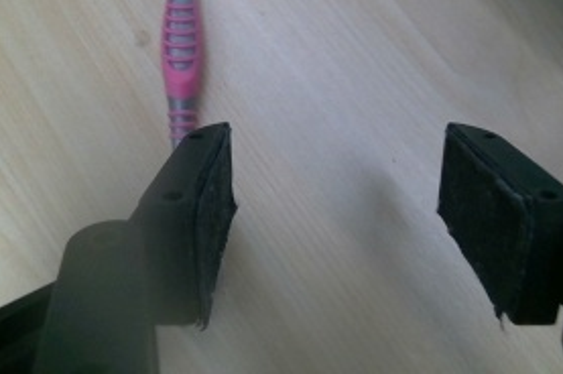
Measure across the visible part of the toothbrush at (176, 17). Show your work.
Actual size ~ 1.2 cm
Opposite edges: (163, 17), (198, 17)
Apparent size = 198 - 163 = 35 px
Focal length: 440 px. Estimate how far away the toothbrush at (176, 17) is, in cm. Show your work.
Depth = focal length * actual size / apparent size = 440 * 1.2 / 35 = 15.1 cm
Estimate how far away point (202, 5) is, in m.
0.163
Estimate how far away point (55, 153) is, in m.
0.150
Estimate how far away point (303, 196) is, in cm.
14.6
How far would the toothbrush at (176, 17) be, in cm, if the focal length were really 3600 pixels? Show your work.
Depth = focal length * actual size / apparent size = 3600 * 1.2 / 35 = 123.4 cm
